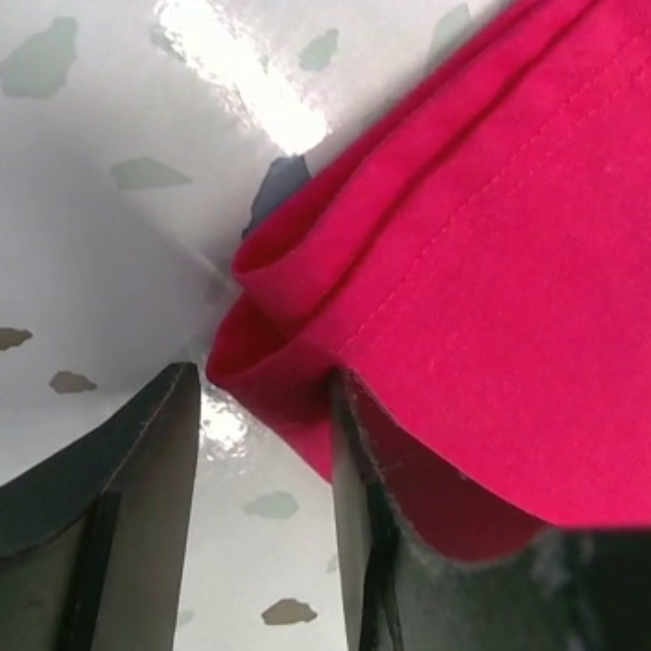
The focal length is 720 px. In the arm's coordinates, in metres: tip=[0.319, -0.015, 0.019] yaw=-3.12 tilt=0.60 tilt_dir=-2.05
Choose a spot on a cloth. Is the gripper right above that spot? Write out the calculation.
Cloth: pixel (591, 262)
Spot straight below the gripper: (257, 375)
Error right in the image ~ 0.086 m
Error up in the image ~ 0.015 m
Image right, in the arm's axes = (cos(yaw), sin(yaw)) = (cos(-3.12), sin(-3.12)) = (-1.000, -0.022)
Image up, in the arm's axes = (-sin(yaw), cos(yaw)) = (0.022, -1.000)
Move = error right * image right + error up * image up = 0.086 * (-1.000, -0.022) + 0.015 * (0.022, -1.000) = (-0.086, -0.017) m
New position = tip + move = (0.319, -0.015) + (-0.086, -0.017) = (0.233, -0.032) m
Distance to move = sqrt((-0.086)**2 + (-0.017)**2) = 0.088 m
Lined up (within 0.02 m)? 0.088 >= 0.02, so no
